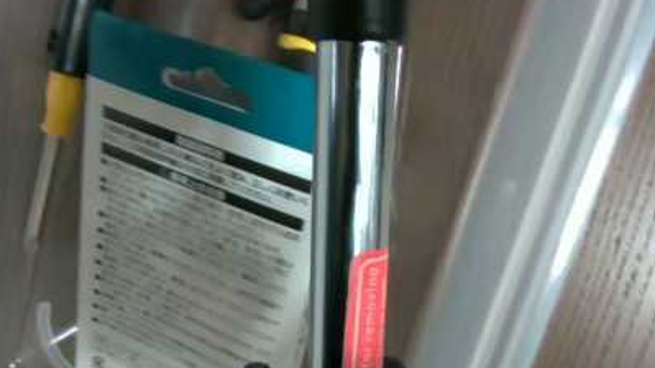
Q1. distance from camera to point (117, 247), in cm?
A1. 17 cm, roughly.

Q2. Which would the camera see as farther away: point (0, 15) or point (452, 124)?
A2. Point (0, 15), I'd say.

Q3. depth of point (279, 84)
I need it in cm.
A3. That's 13 cm.

